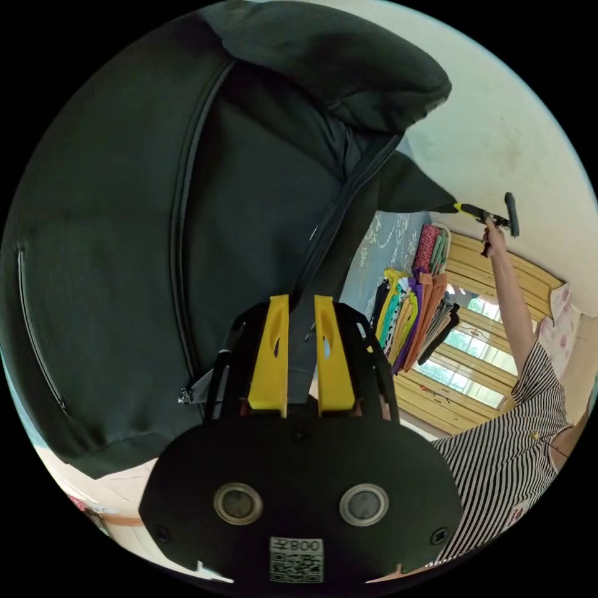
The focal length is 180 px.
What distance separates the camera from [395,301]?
0.557 m

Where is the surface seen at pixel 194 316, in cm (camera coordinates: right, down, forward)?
(-11.0, 1.3, 16.2)

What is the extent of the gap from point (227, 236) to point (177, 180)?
7.1 centimetres

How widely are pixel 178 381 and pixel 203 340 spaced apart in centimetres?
6.1

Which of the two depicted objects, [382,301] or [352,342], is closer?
[352,342]

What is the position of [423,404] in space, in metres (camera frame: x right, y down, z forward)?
(1.190, 0.967, 1.290)

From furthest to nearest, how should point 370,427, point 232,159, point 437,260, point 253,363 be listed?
point 437,260, point 232,159, point 253,363, point 370,427

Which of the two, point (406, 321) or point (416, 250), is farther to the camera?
point (416, 250)

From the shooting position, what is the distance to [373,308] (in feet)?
1.980

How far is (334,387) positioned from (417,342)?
0.617 m

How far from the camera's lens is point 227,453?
4.1 centimetres

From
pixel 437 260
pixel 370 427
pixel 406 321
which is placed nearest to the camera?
pixel 370 427

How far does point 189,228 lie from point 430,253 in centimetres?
116.3

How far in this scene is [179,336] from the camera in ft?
0.510

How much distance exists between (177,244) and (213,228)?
0.037m

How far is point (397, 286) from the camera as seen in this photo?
1.815 feet

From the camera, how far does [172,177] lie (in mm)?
98

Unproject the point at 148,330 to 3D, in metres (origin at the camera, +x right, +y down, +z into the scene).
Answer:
(-0.145, 0.025, 0.130)

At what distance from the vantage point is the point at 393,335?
57.3 cm

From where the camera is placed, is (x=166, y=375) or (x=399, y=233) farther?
(x=399, y=233)

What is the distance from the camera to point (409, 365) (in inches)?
22.03

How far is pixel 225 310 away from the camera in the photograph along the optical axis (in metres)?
0.181

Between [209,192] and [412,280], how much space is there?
0.594 meters
